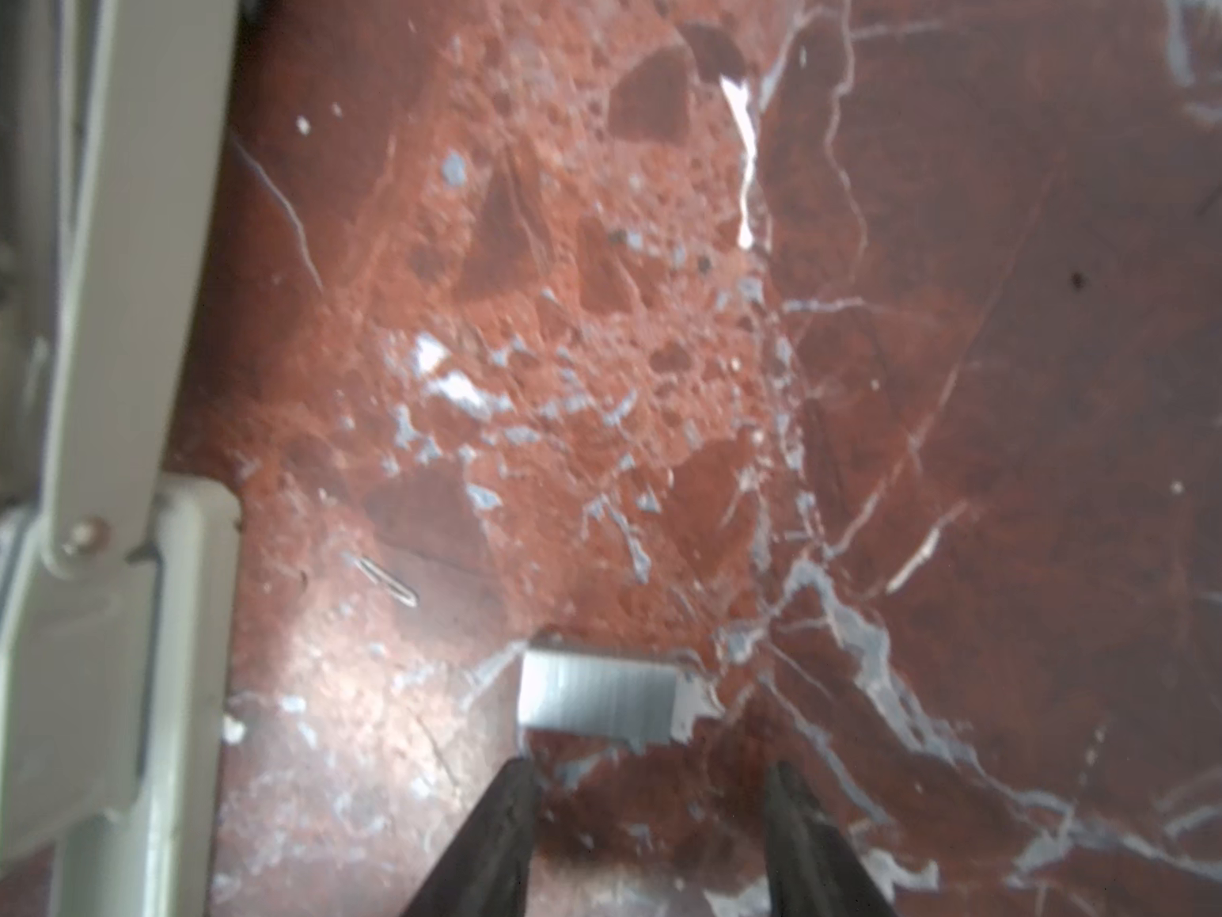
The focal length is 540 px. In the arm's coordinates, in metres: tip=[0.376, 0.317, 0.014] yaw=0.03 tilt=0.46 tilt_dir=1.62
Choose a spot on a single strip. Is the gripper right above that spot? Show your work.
Single strip: at (599, 698)
Spot straight below the gripper: (636, 773)
Error right in the picture ≈ -0.007 m
Error up in the picture ≈ 0.014 m
Picture right, in the arm's axes = (cos(yaw), sin(yaw)) = (cos(0.03), sin(0.03)) = (1.000, 0.030)
Picture up, in the arm's axes = (-sin(yaw), cos(yaw)) = (-0.030, 1.000)
Move = error right · picture right + error up · picture up = -0.007 · (1.000, 0.030) + 0.014 · (-0.030, 1.000) = (-0.007, 0.014) m
New position = tip + move = (0.376, 0.317) + (-0.007, 0.014) = (0.369, 0.331) m
Distance to move = √((-0.007)² + 0.014²) = 0.016 m
Lined up (within 0.02 m)? 0.016 < 0.02, so yes
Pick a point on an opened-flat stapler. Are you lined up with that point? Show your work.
Opened-flat stapler: at (109, 396)
Spot straight below the gripper: (636, 773)
Error right in the picture ≈ -0.070 m
Error up in the picture ≈ 0.062 m
Picture right, in the arm's axes = (cos(yaw), sin(yaw)) = (cos(0.03), sin(0.03)) = (1.000, 0.030)
Picture up, in the arm's axes = (-sin(yaw), cos(yaw)) = (-0.030, 1.000)
Move = error right · picture right + error up · picture up = -0.070 · (1.000, 0.030) + 0.062 · (-0.030, 1.000) = (-0.072, 0.060) m
New position = tip + move = (0.376, 0.317) + (-0.072, 0.060) = (0.304, 0.377) m
Distance to move = √((-0.072)² + 0.060²) = 0.094 m
Lined up (within 0.02 m)? 0.094 ≥ 0.02, so no
